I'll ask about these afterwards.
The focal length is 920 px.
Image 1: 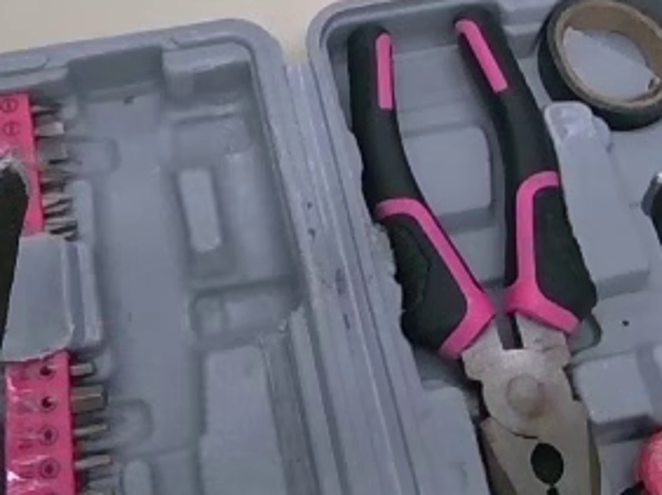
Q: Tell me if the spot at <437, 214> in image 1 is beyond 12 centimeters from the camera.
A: yes
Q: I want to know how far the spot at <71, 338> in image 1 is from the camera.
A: 22.2 centimeters
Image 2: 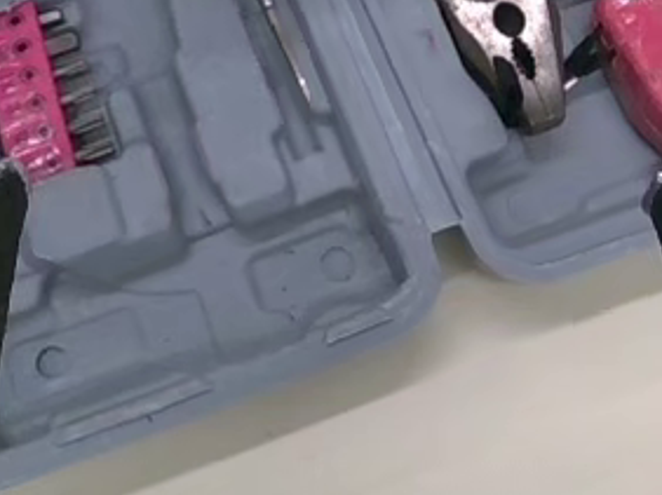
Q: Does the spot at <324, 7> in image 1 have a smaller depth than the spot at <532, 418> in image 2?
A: no
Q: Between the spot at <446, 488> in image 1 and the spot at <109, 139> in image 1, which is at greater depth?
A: the spot at <109, 139> in image 1
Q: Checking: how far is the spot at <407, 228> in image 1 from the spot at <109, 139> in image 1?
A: 8.8 centimeters
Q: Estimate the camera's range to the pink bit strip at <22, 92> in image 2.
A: 21.1 centimeters
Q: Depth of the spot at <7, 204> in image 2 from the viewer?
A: 9.4 centimeters
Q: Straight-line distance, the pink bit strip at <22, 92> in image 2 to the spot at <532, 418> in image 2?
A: 14.0 centimeters
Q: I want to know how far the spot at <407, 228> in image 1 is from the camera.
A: 23.9 centimeters
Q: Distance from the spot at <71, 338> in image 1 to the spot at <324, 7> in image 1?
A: 11.6 centimeters
